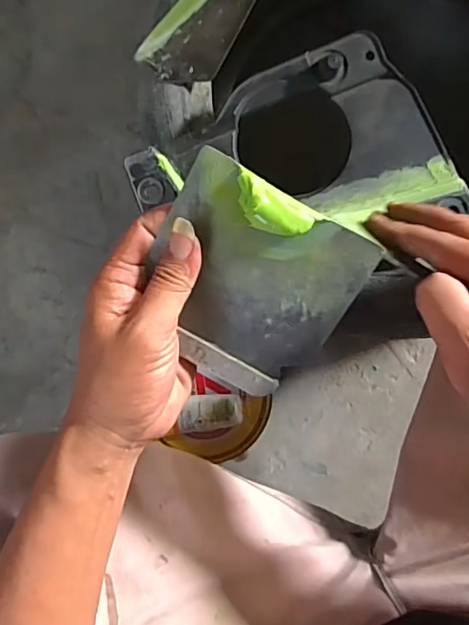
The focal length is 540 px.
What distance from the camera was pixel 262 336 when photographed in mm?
331

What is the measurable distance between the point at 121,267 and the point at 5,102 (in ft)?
2.17

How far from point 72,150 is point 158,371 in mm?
630

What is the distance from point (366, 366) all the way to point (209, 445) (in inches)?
10.41

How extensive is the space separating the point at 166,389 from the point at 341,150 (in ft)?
1.16

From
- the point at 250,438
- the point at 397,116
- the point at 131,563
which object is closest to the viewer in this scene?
the point at 131,563

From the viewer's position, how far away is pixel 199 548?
432mm

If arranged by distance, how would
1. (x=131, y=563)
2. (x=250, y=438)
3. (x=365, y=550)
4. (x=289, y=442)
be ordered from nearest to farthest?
1. (x=131, y=563)
2. (x=365, y=550)
3. (x=250, y=438)
4. (x=289, y=442)

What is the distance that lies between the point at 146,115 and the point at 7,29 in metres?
0.43

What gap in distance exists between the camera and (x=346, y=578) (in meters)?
0.45

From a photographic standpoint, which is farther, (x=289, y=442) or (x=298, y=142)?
(x=289, y=442)

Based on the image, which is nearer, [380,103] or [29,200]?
[380,103]

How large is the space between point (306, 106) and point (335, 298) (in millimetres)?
309

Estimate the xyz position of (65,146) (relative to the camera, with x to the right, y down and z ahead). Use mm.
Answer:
(-264, -260, 820)

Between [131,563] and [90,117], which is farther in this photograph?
[90,117]

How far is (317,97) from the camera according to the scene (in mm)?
543

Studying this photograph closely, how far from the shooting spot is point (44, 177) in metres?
0.83

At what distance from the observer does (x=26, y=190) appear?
32.60 inches

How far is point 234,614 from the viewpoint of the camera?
41.8 centimetres

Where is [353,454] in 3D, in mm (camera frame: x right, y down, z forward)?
(161, 191, 739)

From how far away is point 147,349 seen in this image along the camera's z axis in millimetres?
293

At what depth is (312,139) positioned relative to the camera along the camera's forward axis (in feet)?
1.79

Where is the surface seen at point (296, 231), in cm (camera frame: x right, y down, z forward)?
(3.5, -4.6, 29.6)
